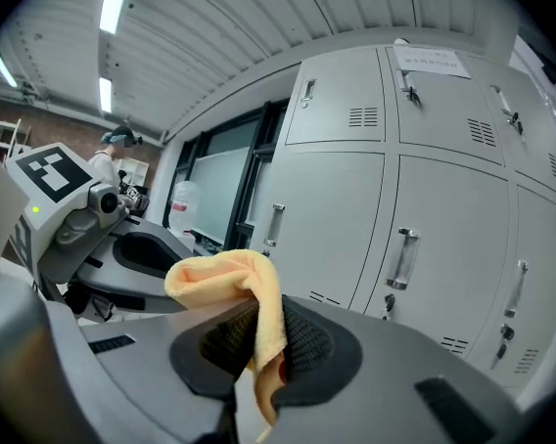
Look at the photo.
Is the spot at [276, 267] more in the foreground than the spot at [250, 184]?
Yep.
The spot at [298, 179] further away than the spot at [208, 175]?
Nope.
Which one is more in the foreground, the spot at [279, 178] or the spot at [163, 208]?
The spot at [279, 178].
How far off is the spot at [190, 292] from whoever took this picture?
Approximately 0.093 meters.
